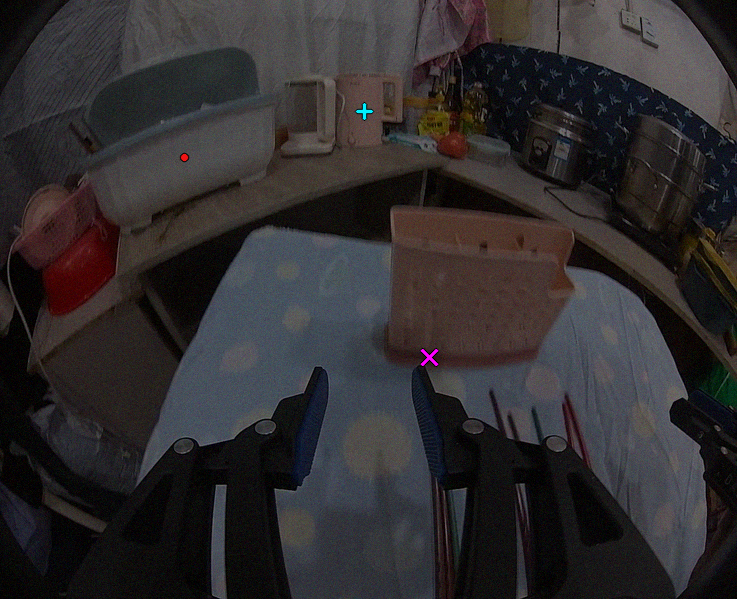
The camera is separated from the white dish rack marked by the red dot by 0.375 meters.
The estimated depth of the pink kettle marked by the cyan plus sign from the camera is 0.675 meters.
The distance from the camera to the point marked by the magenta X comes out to 0.287 meters.
